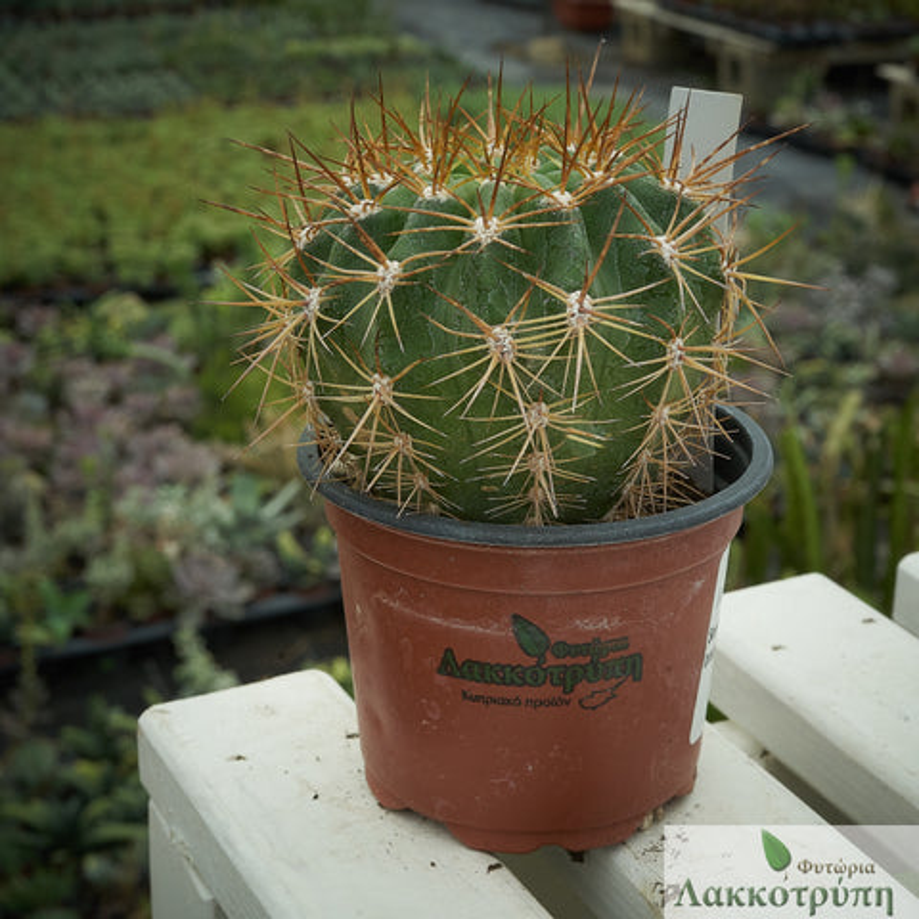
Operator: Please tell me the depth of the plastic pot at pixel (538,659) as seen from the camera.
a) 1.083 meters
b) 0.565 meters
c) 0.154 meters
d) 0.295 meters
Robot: b) 0.565 meters
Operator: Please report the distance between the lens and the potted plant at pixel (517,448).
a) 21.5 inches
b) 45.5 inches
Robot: a) 21.5 inches
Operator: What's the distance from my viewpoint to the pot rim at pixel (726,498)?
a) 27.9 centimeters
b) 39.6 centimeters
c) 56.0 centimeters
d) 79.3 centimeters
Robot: c) 56.0 centimeters
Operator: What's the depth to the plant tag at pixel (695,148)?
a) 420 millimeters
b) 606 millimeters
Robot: b) 606 millimeters
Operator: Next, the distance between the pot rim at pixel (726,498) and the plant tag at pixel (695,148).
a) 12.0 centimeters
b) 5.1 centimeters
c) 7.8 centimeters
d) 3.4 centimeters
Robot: a) 12.0 centimeters
